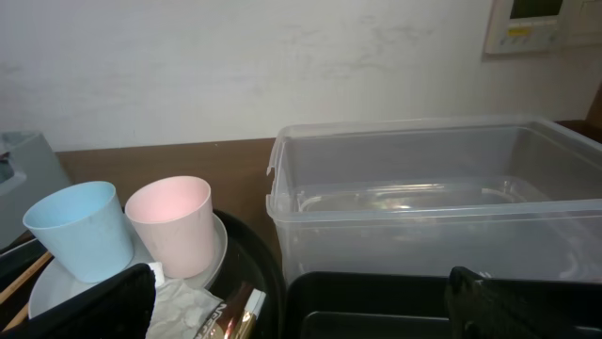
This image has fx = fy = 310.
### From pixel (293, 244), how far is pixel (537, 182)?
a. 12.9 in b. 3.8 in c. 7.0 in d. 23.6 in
a.

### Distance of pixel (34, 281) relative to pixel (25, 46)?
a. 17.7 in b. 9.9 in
a.

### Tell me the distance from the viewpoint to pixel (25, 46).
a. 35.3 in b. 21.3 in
b.

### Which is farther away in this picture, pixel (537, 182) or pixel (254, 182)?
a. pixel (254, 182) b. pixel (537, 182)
a.

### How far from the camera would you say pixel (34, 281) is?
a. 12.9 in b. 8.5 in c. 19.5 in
a.

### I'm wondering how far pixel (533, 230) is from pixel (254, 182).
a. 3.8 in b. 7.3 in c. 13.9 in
c.

